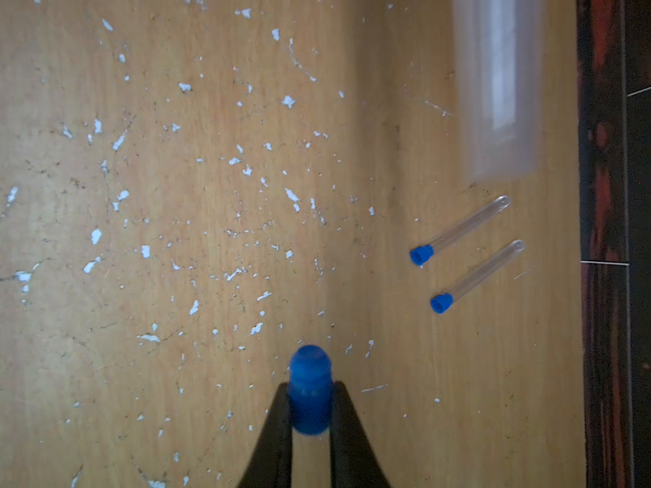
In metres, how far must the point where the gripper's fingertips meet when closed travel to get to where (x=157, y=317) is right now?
0.14

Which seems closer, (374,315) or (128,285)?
(128,285)

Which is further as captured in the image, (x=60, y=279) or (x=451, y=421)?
(x=451, y=421)

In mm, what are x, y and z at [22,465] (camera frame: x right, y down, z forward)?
(-181, 123, 151)

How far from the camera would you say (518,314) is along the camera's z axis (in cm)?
37.6

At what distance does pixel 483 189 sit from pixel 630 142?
10.46 inches

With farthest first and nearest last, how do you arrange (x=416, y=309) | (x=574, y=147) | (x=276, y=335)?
(x=574, y=147) > (x=416, y=309) > (x=276, y=335)

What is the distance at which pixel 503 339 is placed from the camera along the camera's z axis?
14.23 inches

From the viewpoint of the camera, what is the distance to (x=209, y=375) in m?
0.20

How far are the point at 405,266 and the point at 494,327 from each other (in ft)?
0.52

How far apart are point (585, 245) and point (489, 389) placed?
293mm

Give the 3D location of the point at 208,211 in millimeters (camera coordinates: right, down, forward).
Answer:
(-88, -23, 198)

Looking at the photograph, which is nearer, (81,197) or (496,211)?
(81,197)

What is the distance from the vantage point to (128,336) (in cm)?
17.5

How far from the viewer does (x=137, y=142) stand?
0.582 feet

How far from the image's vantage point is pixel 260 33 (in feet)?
0.71

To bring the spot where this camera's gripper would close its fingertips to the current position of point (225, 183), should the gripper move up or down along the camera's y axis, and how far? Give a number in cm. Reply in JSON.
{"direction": "up", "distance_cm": 9.4}

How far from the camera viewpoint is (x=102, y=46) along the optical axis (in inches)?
6.64

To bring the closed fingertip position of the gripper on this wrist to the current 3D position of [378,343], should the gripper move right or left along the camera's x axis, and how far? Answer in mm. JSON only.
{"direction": "right", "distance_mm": 57}

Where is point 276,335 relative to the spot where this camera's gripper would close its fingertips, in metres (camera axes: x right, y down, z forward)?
(-0.034, 0.020, 0.127)

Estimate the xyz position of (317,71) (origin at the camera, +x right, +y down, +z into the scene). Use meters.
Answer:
(-0.008, -0.142, 0.241)

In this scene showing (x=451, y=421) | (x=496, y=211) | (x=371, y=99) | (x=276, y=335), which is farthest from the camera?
(x=496, y=211)

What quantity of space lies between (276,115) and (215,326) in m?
0.16

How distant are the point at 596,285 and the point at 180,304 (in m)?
0.59

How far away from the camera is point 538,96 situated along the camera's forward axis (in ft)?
1.30

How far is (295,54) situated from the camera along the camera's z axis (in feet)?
0.76

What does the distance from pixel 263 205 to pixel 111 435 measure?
0.18m
